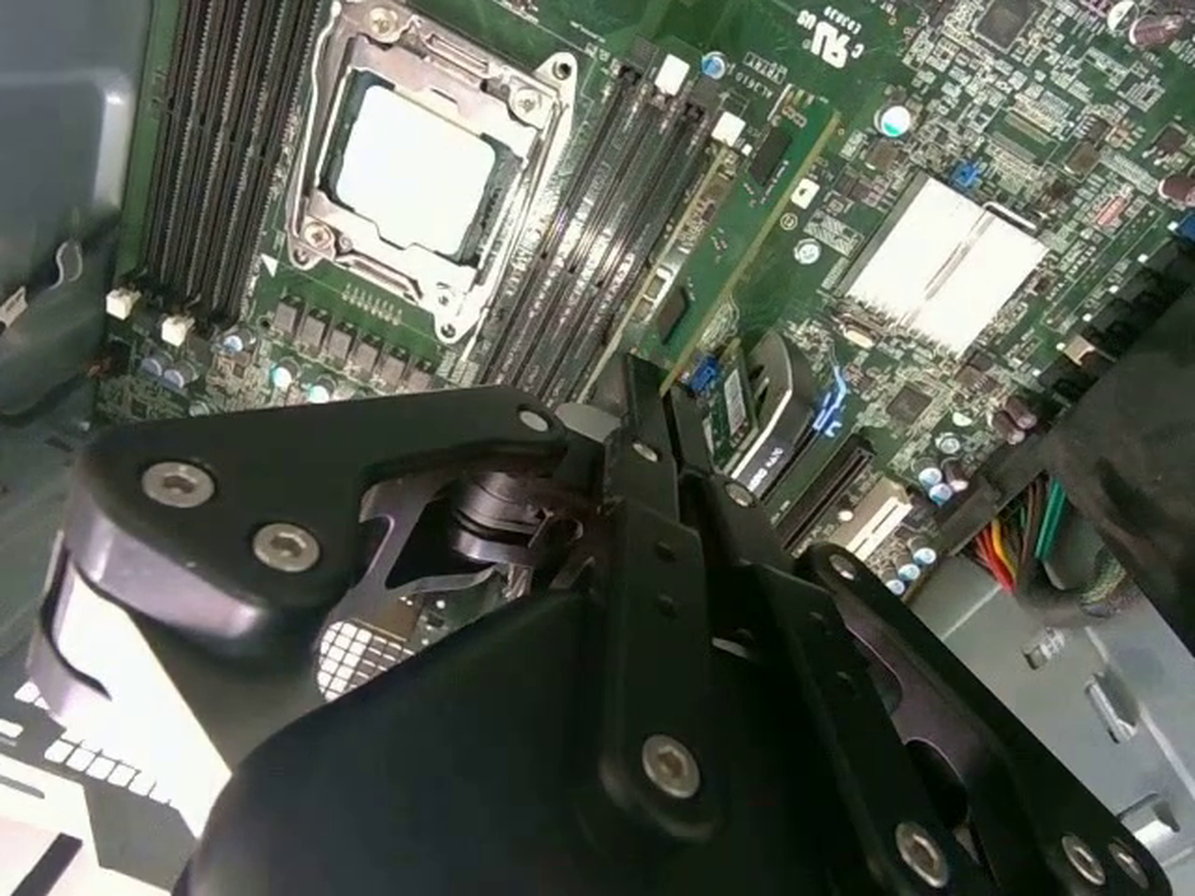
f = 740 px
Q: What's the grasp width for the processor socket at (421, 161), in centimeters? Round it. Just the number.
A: 8
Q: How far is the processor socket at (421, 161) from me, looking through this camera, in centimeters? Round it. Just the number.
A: 23
